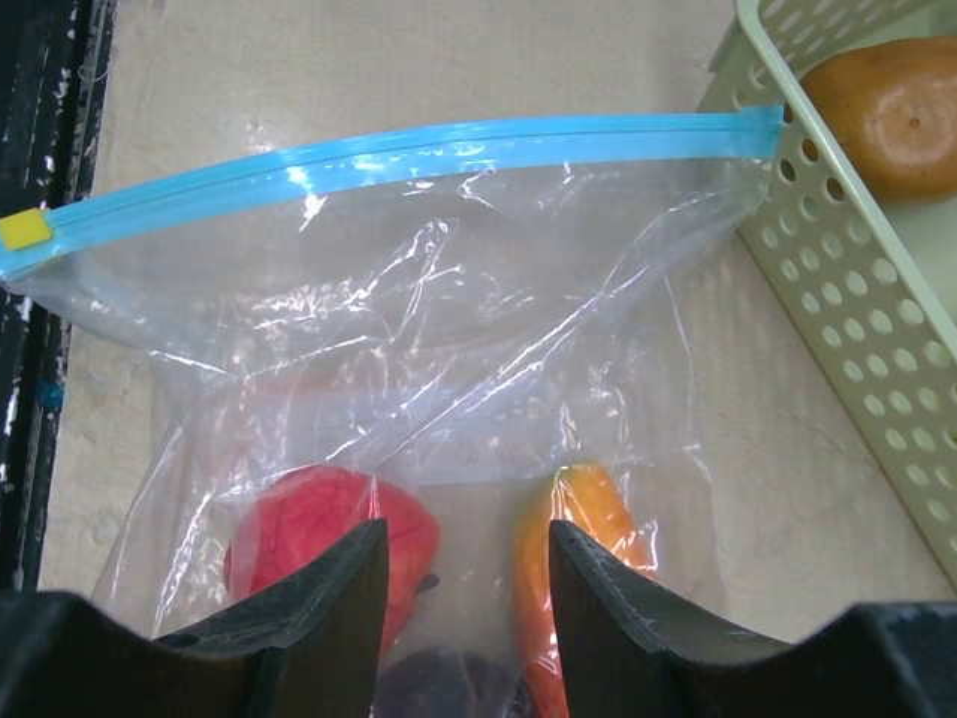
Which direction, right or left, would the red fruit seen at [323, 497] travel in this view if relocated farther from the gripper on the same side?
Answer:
left
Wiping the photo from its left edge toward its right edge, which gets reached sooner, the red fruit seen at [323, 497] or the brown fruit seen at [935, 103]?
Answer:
the red fruit
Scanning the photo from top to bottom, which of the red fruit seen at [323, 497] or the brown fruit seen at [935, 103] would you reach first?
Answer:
the brown fruit
